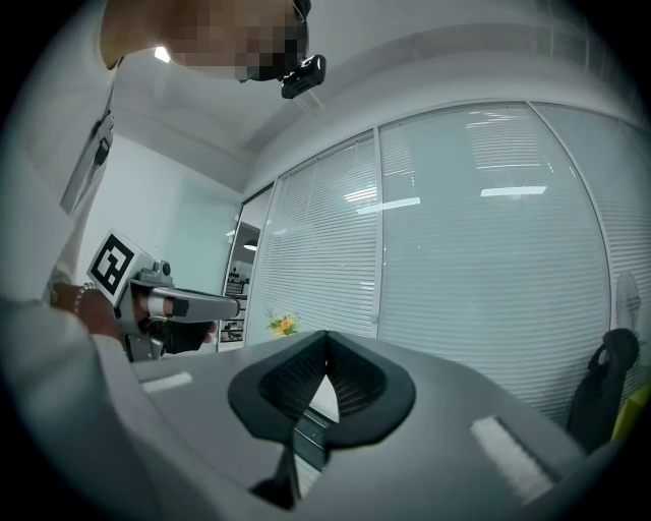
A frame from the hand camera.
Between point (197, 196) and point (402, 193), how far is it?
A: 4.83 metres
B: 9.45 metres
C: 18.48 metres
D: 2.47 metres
D
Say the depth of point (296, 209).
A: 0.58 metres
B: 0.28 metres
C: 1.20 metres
C
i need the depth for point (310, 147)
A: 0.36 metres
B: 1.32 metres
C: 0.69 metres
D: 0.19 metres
B
